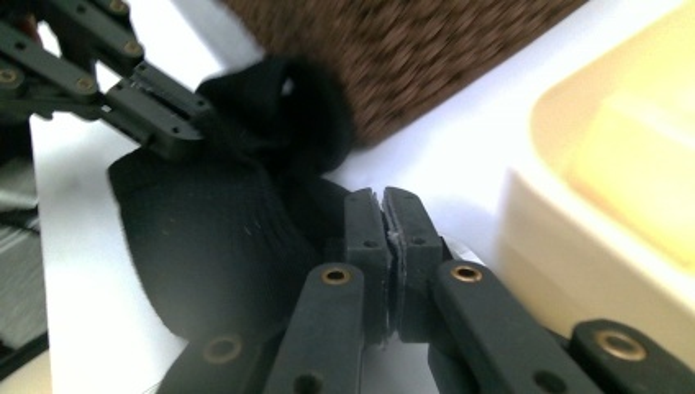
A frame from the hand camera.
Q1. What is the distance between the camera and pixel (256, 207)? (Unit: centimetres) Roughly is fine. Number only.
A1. 15

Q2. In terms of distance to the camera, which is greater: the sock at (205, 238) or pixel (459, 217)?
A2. pixel (459, 217)

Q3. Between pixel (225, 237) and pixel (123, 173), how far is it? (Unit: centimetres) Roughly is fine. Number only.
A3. 6

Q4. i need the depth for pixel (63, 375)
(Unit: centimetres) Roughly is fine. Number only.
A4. 16

